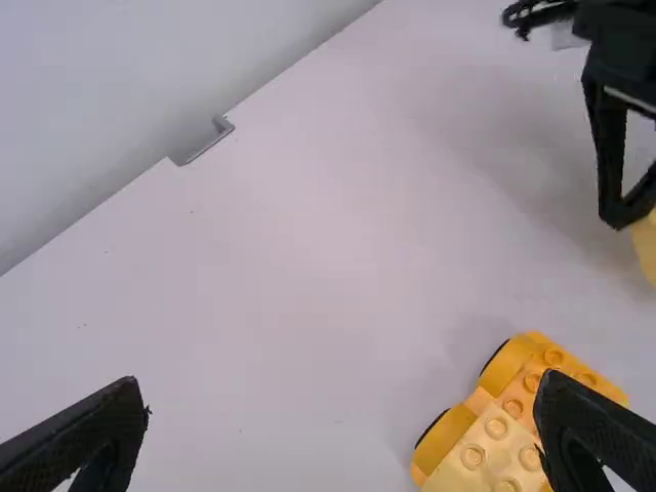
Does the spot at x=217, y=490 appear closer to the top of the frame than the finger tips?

No.

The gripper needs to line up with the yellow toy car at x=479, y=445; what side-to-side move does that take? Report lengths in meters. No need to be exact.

It comes to 0.06 meters right.

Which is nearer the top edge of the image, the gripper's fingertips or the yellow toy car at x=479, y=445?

The gripper's fingertips are closer to the top edge than the yellow toy car at x=479, y=445.

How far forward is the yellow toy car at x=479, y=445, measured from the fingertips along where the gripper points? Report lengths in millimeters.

I'd say 41 millimeters.

